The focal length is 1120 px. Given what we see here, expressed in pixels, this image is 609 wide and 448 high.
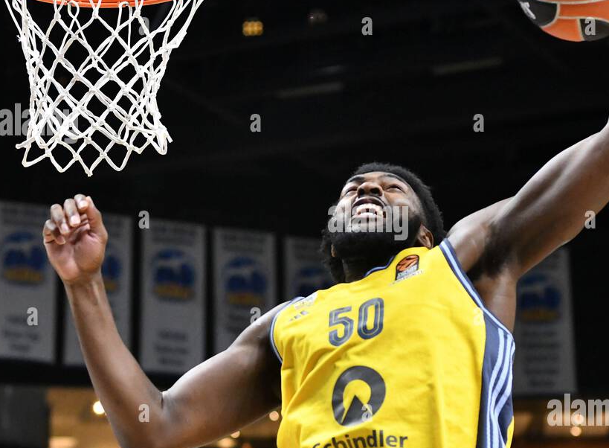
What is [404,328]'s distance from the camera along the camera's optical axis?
255 cm

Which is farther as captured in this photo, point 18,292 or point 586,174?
point 18,292

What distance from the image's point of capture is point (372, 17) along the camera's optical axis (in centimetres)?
897

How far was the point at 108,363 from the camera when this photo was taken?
2.77 meters

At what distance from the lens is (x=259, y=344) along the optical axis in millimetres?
2957

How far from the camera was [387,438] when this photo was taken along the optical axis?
2429 mm

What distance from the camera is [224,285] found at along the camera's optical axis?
436 inches

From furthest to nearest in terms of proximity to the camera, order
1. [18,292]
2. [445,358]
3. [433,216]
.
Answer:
[18,292] → [433,216] → [445,358]

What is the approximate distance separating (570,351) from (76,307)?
28.8ft

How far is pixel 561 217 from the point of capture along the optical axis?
2600 millimetres

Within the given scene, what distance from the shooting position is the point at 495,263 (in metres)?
2.69

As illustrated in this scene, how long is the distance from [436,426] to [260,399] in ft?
2.18

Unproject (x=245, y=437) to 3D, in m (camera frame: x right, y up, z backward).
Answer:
(-0.62, -2.25, -11.74)

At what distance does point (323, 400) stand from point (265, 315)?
52 cm

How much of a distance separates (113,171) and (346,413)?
884 centimetres

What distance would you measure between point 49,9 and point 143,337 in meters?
6.59

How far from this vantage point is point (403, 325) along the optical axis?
101 inches

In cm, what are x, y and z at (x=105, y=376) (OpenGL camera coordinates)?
(-49, -37, -276)

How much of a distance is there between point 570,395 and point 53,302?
16.8ft

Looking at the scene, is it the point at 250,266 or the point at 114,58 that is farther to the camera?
the point at 250,266

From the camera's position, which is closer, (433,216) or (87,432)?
(433,216)

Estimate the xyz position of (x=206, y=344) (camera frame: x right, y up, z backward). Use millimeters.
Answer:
(-958, -1182, -10950)

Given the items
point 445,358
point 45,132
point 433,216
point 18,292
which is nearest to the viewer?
point 445,358
